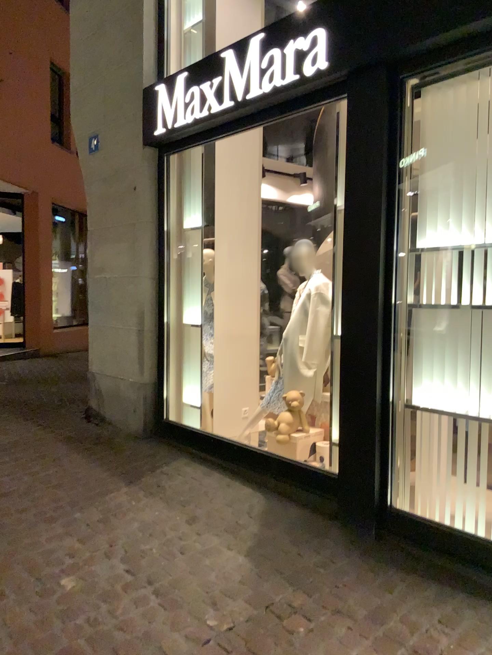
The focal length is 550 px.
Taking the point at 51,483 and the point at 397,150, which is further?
the point at 51,483

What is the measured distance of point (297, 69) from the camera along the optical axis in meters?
3.13

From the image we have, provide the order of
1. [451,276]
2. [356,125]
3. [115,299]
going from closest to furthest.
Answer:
1. [356,125]
2. [451,276]
3. [115,299]

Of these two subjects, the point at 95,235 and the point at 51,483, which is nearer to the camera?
the point at 51,483

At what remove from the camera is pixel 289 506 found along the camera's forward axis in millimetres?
3281

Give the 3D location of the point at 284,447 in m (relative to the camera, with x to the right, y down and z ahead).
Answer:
(0.29, 0.93, 3.95)

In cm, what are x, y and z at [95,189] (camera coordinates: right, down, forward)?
(-123, -107, 446)

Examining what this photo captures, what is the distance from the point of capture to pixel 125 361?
14.5ft

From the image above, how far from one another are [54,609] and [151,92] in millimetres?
3611

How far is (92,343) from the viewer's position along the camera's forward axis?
4.50 metres

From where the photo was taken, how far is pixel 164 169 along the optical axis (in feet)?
15.0

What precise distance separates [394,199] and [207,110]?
1.53 metres

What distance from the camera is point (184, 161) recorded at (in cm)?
462

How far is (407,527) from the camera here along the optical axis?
110 inches

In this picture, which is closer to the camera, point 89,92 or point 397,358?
point 397,358

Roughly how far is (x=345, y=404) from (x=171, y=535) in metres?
1.15

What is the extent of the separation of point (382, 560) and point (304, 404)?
5.09ft

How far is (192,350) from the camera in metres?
4.82

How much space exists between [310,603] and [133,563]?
84cm

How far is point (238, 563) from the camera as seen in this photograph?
262 cm

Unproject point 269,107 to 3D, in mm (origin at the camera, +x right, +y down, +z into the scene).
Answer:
(151, -1338, 3424)

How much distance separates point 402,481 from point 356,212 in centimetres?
154

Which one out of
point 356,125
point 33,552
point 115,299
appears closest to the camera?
point 33,552
